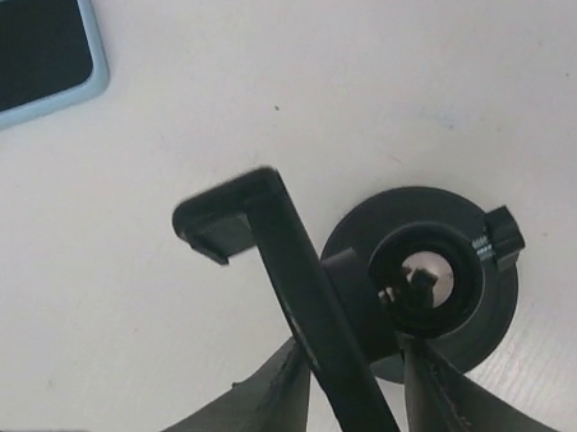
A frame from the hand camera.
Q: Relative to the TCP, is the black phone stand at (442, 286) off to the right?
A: yes
